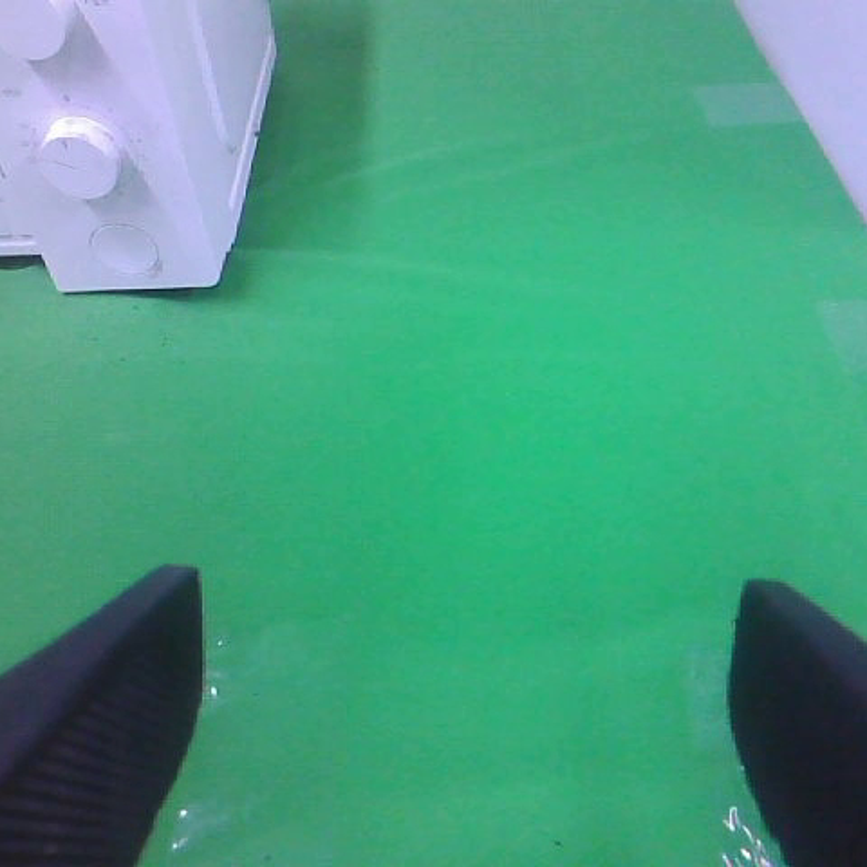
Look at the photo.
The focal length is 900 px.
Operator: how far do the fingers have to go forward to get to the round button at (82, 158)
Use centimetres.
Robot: 34.8 centimetres
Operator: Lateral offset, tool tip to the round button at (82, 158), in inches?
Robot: 7.1 inches left
